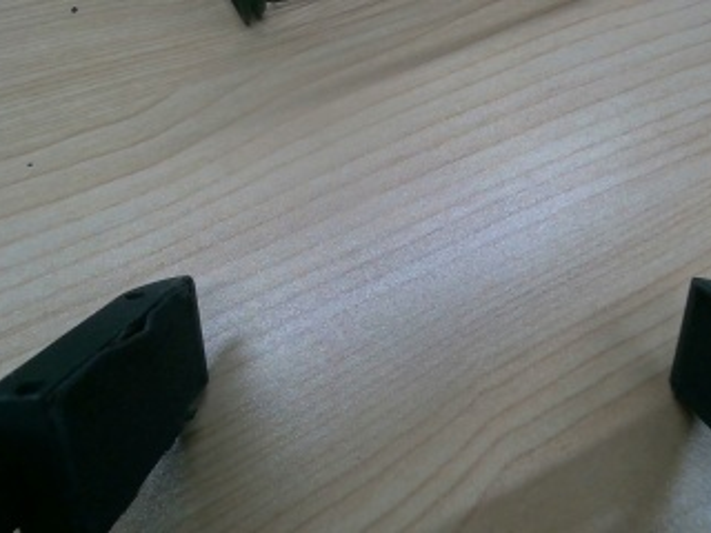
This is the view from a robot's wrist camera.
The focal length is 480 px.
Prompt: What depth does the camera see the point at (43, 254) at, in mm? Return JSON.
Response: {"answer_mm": 115}

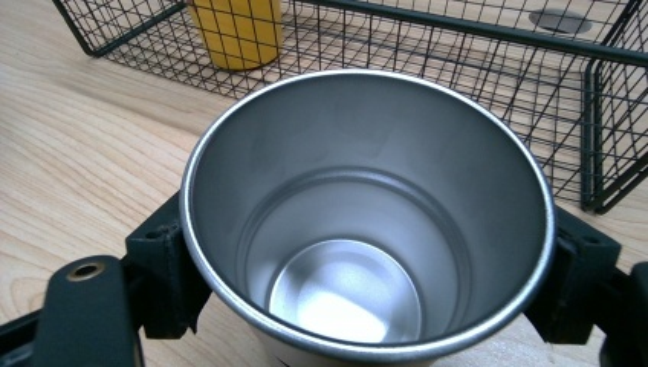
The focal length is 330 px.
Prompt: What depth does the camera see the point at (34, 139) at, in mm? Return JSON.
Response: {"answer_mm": 213}

